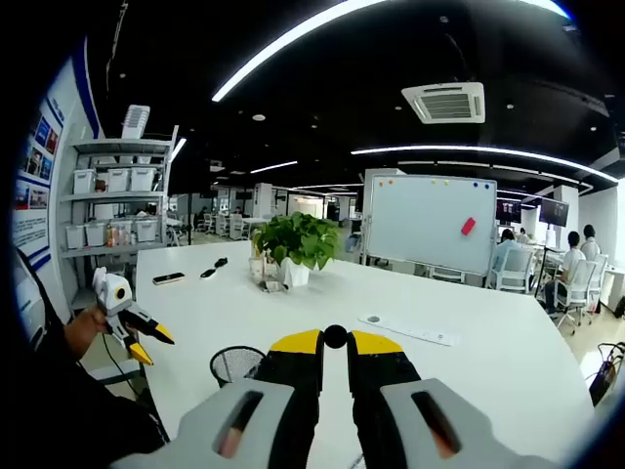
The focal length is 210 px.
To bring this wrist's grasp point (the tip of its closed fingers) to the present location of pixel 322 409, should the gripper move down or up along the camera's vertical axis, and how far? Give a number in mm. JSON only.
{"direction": "down", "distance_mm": 226}

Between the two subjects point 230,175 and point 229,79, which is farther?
point 230,175

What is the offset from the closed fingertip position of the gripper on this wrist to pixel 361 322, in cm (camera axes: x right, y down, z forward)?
(8.8, 19.5, 44.1)

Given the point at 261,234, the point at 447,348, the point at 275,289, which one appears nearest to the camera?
the point at 447,348

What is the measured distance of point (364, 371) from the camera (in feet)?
0.22

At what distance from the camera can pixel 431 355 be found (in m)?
0.39

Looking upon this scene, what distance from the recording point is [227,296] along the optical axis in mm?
668

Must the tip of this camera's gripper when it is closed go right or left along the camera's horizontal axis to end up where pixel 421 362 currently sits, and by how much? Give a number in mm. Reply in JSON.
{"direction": "right", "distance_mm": 199}

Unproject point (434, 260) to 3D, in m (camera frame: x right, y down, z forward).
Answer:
(0.700, 0.146, 1.231)

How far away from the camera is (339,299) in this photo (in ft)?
2.44

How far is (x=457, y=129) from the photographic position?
2.56 meters

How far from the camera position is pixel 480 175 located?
410.9cm

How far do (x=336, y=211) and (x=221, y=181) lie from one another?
3.60m

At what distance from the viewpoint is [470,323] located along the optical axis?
50.8 centimetres

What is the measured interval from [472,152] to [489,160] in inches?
27.61

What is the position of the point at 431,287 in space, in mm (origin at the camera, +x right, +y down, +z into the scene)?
(488, 234, 871)

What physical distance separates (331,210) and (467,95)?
13.582 ft

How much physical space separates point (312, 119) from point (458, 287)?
131.76 inches

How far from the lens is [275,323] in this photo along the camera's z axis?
0.53 metres

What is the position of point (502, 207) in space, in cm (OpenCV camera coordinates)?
(268.0, -47.3, 229.5)

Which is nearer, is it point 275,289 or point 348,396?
point 348,396

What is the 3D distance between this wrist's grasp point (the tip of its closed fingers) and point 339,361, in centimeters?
33.8

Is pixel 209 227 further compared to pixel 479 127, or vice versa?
pixel 209 227

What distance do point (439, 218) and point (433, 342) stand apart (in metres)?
0.95

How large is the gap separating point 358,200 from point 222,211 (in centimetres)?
398.2

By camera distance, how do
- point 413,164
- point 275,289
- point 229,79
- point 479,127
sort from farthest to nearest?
point 413,164
point 479,127
point 229,79
point 275,289

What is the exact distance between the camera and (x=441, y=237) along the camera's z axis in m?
1.19
